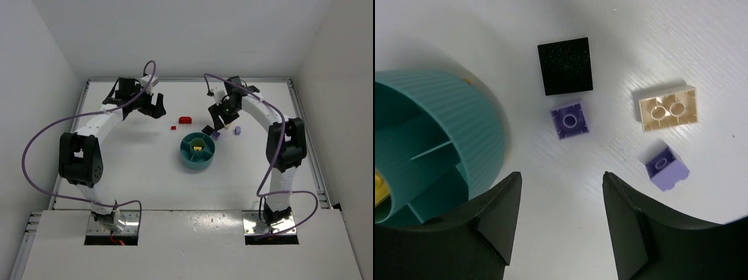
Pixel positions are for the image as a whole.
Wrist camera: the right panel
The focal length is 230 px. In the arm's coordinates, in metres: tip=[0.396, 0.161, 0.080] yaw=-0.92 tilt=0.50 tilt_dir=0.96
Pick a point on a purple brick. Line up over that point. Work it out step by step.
Purple brick: pixel (570, 121)
Spot straight below the gripper: (575, 135)
Offset right in the picture ≈ -0.005 m
Offset up in the picture ≈ 0.014 m
Picture right, in the arm's axes = (cos(yaw), sin(yaw)) = (cos(-0.92), sin(-0.92)) = (0.606, -0.796)
Picture up, in the arm's axes = (-sin(yaw), cos(yaw)) = (0.796, 0.606)
Move = offset right × picture right + offset up × picture up = -0.005 × (0.606, -0.796) + 0.014 × (0.796, 0.606) = (0.008, 0.012) m
New position = tip + move = (0.396, 0.161) + (0.008, 0.012) = (0.404, 0.173) m
Distance to move = √(0.008² + 0.012²) = 0.014 m
Lined up before moving (within 0.02 m)? 0.014 < 0.02, so yes
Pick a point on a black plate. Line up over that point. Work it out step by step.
Black plate: pixel (565, 65)
Spot straight below the gripper: (575, 135)
Offset right in the picture ≈ -0.012 m
Offset up in the picture ≈ 0.063 m
Picture right, in the arm's axes = (cos(yaw), sin(yaw)) = (cos(-0.92), sin(-0.92)) = (0.606, -0.796)
Picture up, in the arm's axes = (-sin(yaw), cos(yaw)) = (0.796, 0.606)
Move = offset right × picture right + offset up × picture up = -0.012 × (0.606, -0.796) + 0.063 × (0.796, 0.606) = (0.043, 0.048) m
New position = tip + move = (0.396, 0.161) + (0.043, 0.048) = (0.439, 0.209) m
Distance to move = √(0.043² + 0.048²) = 0.064 m
Lined up before moving (within 0.02 m)? 0.064 ≥ 0.02, so no
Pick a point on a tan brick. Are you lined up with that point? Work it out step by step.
Tan brick: pixel (666, 108)
Spot straight below the gripper: (575, 135)
Offset right in the picture ≈ 0.081 m
Offset up in the picture ≈ 0.029 m
Picture right, in the arm's axes = (cos(yaw), sin(yaw)) = (cos(-0.92), sin(-0.92)) = (0.606, -0.796)
Picture up, in the arm's axes = (-sin(yaw), cos(yaw)) = (0.796, 0.606)
Move = offset right × picture right + offset up × picture up = 0.081 × (0.606, -0.796) + 0.029 × (0.796, 0.606) = (0.072, -0.047) m
New position = tip + move = (0.396, 0.161) + (0.072, -0.047) = (0.468, 0.114) m
Distance to move = √(0.072² + (-0.047)²) = 0.086 m
Lined up (within 0.02 m)? 0.086 ≥ 0.02, so no
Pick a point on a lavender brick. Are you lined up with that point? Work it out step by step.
Lavender brick: pixel (663, 168)
Spot straight below the gripper: (575, 135)
Offset right in the picture ≈ 0.085 m
Offset up in the picture ≈ -0.027 m
Picture right, in the arm's axes = (cos(yaw), sin(yaw)) = (cos(-0.92), sin(-0.92)) = (0.606, -0.796)
Picture up, in the arm's axes = (-sin(yaw), cos(yaw)) = (0.796, 0.606)
Move = offset right × picture right + offset up × picture up = 0.085 × (0.606, -0.796) + (-0.027) × (0.796, 0.606) = (0.030, -0.084) m
New position = tip + move = (0.396, 0.161) + (0.030, -0.084) = (0.426, 0.077) m
Distance to move = √(0.030² + (-0.084)²) = 0.089 m
Lined up (within 0.02 m)? 0.089 ≥ 0.02, so no
